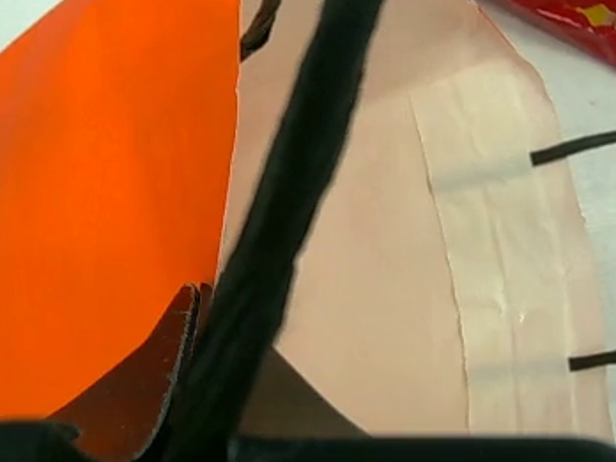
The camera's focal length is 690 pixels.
- which farther the point at <408, 296> or the point at <602, 128>: point at <602, 128>
- distance camera to the point at <523, 243> (millimetres): 314
- the point at <475, 229> or the point at <588, 32> nearer camera: point at <475, 229>
